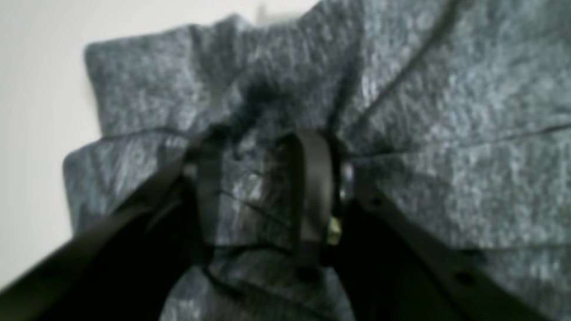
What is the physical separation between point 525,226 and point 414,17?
7.4 centimetres

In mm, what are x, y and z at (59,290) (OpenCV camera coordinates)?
(-39, 22, 51)

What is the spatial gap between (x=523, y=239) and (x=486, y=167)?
0.024 m

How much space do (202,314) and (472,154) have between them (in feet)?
0.370

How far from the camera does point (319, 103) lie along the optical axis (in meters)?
0.114

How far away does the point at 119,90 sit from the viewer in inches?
5.38

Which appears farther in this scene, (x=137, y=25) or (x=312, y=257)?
(x=137, y=25)

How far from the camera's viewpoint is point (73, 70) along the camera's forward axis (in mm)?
155

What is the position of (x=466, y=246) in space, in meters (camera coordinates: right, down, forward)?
(0.057, 0.028, 0.104)

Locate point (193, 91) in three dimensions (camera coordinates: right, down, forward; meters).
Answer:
(-0.038, -0.028, 0.131)

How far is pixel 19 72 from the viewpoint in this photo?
169 mm

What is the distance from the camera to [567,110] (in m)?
0.099

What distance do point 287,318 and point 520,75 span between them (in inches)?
4.31

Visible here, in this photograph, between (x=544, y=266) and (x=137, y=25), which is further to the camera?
(x=137, y=25)

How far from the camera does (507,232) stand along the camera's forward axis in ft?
0.333

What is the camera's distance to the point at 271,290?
11.2 cm

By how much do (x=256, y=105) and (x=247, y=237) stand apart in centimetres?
4.9

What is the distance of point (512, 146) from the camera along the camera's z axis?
0.339ft

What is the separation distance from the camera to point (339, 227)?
9.4 centimetres

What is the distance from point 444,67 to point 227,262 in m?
0.101
